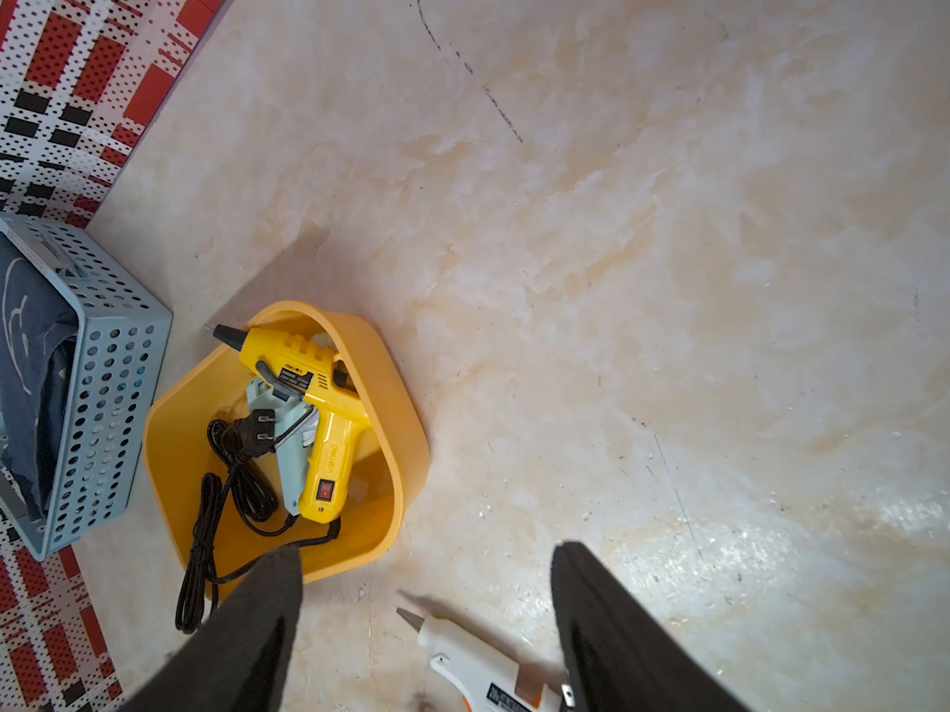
Query: Along the gripper's pointing direction, would the blue basket at (122,317) lie beyond a 11 centimetres advance? Return a boolean.
Result: true
Query: Per the end effector's camera, does it need to go up or down to point at the white glue gun at (494,686)? Reply in plain English.
Result: In the picture, down.
Query: If I wanted my jaws lined up with the white glue gun at (494,686), how far would I slide sideways? Reply in plain English.
Result: Something like 5.1 centimetres right.
Query: Determine if the yellow glue gun at (281,357) is positioned left of the end effector. Return a boolean.
Result: true
Query: Tell me the distance from the camera to the yellow glue gun at (281,357). Reply in plain English.
Result: It's 26.3 centimetres away.
Query: does the gripper need to shift left to line up with the blue basket at (122,317)
Return a boolean.
Result: true
